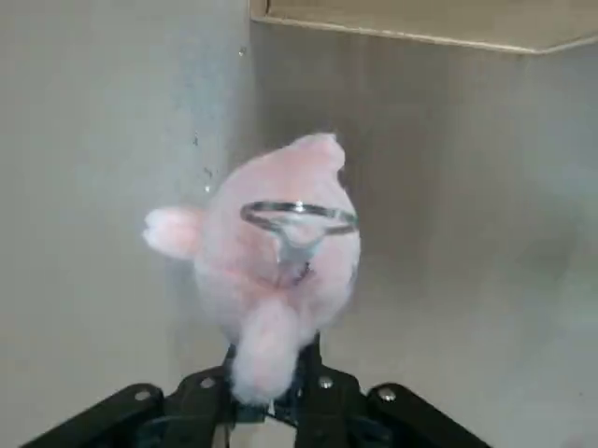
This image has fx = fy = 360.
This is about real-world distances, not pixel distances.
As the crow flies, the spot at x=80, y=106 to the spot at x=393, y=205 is 353 millimeters.
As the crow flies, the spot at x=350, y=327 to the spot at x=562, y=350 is 338 millimeters.
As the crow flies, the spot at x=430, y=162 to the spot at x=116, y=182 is 354 millimeters.
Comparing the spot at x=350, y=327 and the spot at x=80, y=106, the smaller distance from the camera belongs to the spot at x=80, y=106.
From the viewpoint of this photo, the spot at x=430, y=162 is 429 millimeters away.
